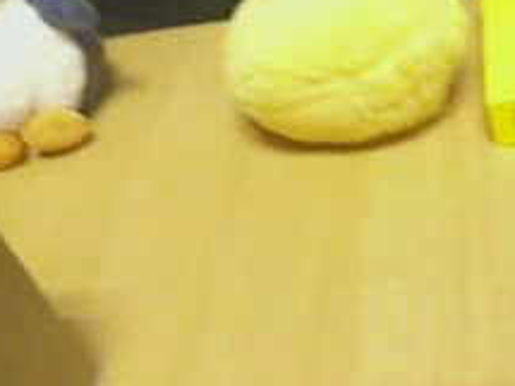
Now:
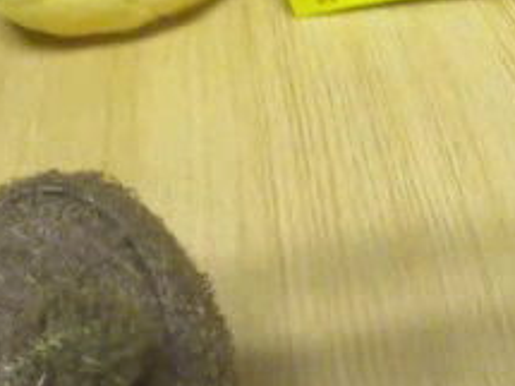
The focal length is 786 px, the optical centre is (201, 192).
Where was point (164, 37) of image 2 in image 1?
[386, 150]
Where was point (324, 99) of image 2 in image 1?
out of view
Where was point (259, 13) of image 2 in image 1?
[467, 137]
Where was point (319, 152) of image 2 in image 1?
[509, 257]
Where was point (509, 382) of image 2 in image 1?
out of view
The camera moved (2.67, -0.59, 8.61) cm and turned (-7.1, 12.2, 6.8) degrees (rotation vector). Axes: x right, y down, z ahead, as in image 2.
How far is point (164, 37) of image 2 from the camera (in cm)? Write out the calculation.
Same point in image 1: (386, 150)
Lens distortion: too large to triangulate
Depth ≈ 44.6 cm
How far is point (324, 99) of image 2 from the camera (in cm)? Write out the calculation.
Same point in image 1: out of view, so can't triangulate
Depth ≈ 38.3 cm
